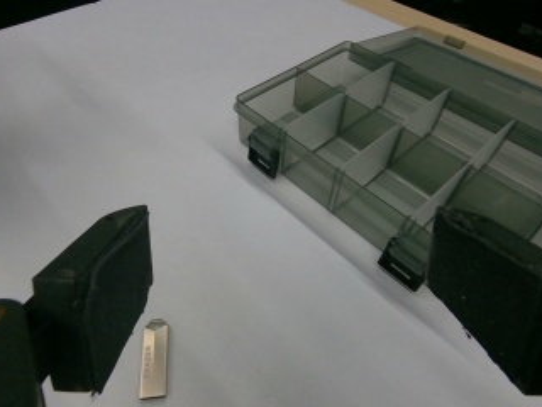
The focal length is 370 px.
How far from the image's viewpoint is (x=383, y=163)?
266 millimetres

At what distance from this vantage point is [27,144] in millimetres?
281

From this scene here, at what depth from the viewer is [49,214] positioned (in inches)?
9.43

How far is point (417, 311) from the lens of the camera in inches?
8.23

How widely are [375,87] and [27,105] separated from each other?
11.66 inches

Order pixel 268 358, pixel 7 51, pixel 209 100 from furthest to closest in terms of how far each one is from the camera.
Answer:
pixel 7 51 → pixel 209 100 → pixel 268 358

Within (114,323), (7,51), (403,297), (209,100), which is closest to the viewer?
(114,323)

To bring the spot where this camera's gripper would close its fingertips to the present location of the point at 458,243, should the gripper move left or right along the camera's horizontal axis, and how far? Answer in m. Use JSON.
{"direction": "right", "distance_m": 0.038}

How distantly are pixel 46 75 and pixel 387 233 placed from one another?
33.7cm

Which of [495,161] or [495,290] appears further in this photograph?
[495,161]

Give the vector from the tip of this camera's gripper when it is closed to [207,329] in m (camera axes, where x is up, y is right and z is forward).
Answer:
(-0.061, -0.039, 0.084)

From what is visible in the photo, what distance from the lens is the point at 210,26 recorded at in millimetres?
412

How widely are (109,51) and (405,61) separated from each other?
297 mm

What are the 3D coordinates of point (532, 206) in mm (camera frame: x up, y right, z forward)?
(-1, 148, 212)

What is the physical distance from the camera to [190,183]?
262 millimetres

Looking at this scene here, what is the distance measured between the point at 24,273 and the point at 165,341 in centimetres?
9.8

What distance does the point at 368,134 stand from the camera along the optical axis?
27.2cm

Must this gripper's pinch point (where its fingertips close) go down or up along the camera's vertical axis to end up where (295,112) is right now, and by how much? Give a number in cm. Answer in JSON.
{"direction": "up", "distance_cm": 8.2}

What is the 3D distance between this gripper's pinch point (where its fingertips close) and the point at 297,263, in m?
0.116

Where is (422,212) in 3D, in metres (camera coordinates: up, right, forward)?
(-0.005, 0.083, 0.204)

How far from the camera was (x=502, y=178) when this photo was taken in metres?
0.275

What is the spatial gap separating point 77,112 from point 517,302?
13.10 inches

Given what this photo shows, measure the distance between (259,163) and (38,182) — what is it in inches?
6.30

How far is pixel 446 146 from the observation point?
29.6 cm

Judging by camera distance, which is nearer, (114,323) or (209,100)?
(114,323)

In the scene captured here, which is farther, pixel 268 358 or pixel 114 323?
pixel 268 358

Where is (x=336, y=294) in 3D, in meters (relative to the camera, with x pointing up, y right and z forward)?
(-0.052, 0.037, 0.213)
